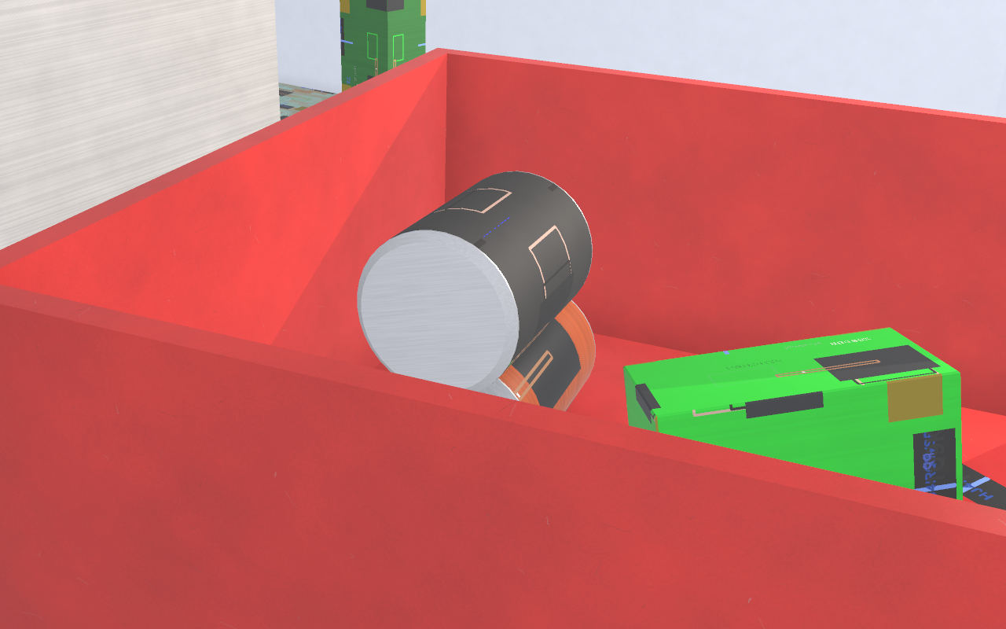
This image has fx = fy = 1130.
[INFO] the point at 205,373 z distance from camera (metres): 0.331
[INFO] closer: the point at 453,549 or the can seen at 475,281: point at 453,549
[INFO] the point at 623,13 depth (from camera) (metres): 4.116
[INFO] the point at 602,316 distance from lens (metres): 0.719
